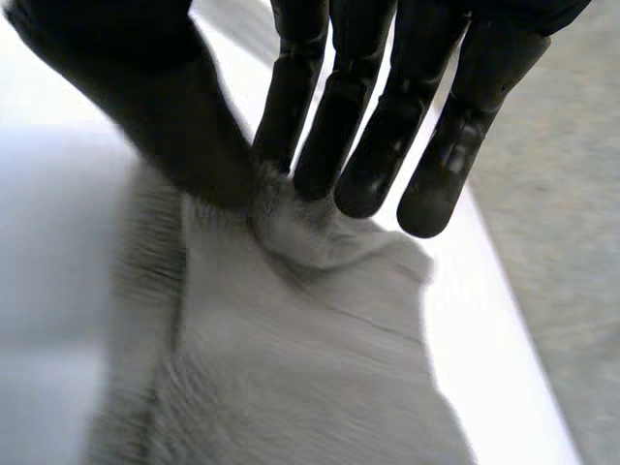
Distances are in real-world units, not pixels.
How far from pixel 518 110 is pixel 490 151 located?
3.20 inches

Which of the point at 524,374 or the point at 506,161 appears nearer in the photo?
the point at 524,374

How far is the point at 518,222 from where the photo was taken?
606mm

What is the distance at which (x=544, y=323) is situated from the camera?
1.783 feet

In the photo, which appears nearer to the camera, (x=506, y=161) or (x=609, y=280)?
(x=609, y=280)

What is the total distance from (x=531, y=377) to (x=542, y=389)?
0.108 feet

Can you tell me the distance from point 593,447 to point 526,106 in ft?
1.69

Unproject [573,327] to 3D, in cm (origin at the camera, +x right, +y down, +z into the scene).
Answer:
(36.5, 13.5, 51.8)

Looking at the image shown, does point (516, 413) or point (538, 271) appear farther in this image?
point (538, 271)

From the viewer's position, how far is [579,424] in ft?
1.59

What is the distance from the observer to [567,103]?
604 millimetres

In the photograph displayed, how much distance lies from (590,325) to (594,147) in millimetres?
261

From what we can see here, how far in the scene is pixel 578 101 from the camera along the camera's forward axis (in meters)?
0.59

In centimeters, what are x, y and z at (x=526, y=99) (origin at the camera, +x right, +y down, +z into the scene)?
(37.9, -22.5, 65.3)

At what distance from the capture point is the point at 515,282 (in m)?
0.58

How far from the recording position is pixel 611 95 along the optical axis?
56.4 cm

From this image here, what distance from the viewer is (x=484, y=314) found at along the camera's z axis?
459 mm

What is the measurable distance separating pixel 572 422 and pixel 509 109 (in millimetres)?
496

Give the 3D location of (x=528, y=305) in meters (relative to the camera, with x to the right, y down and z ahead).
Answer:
(0.330, 0.113, 0.563)

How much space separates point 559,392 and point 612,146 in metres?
0.36

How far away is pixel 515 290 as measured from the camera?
0.58 m
